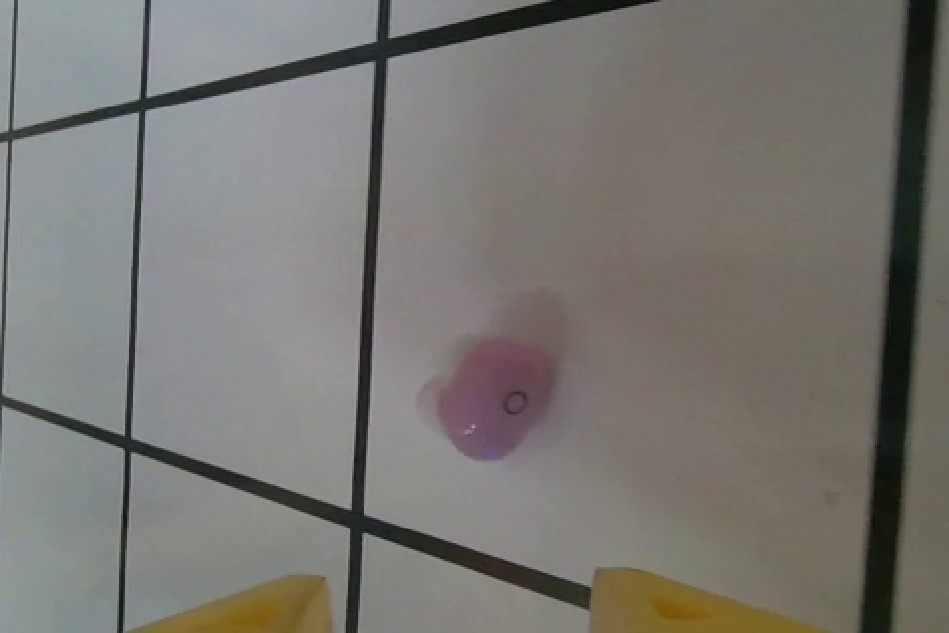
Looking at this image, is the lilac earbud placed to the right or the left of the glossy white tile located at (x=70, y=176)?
right

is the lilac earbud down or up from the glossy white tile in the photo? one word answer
down

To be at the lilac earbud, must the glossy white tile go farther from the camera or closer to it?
closer

